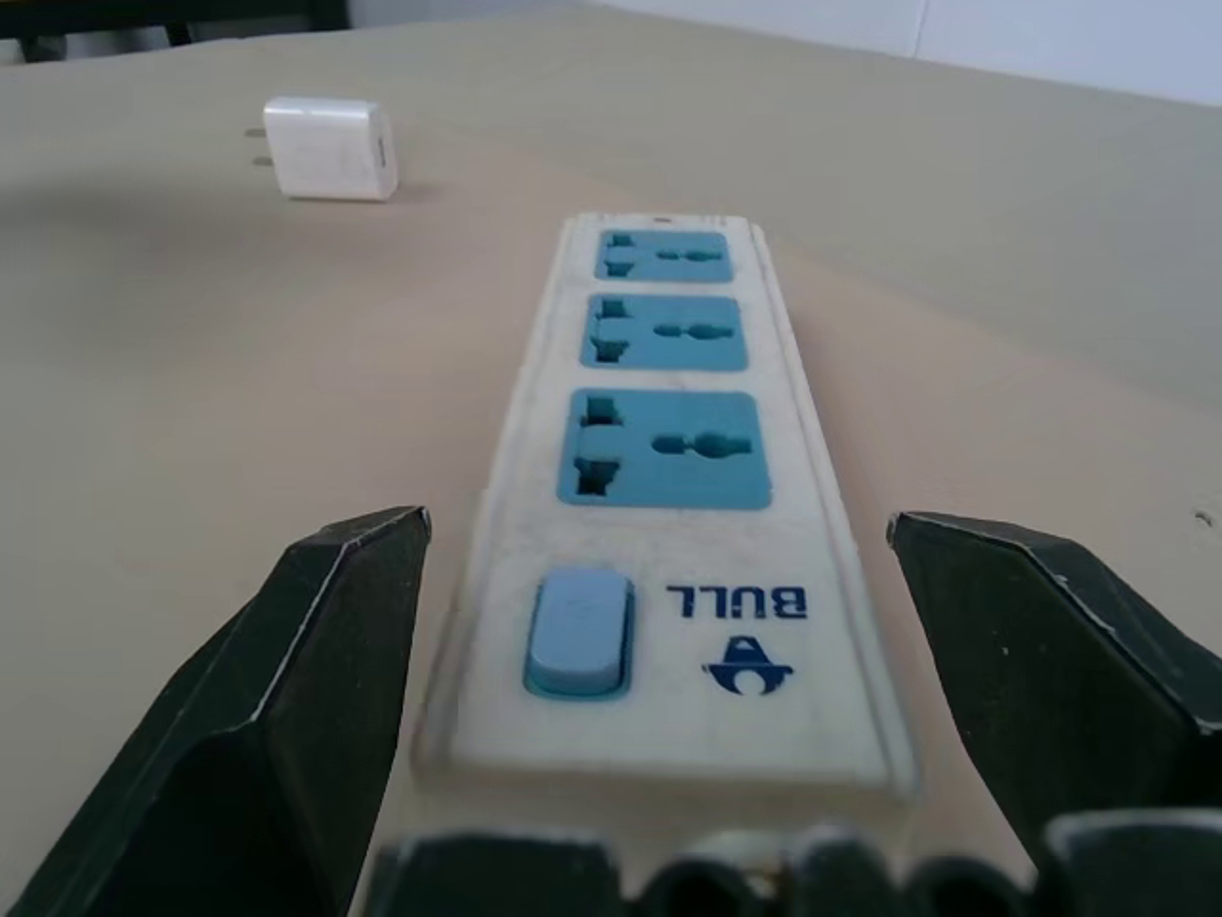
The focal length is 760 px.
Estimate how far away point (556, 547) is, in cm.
9.9
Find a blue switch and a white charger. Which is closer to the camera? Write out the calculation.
Blue switch: pixel (579, 631), depth ≈ 8.5 cm
White charger: pixel (331, 146), depth ≈ 29.4 cm
Depths: 8.5 < 29.4
Closer to the camera: blue switch
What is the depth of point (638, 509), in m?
0.106
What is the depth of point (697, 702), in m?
0.081
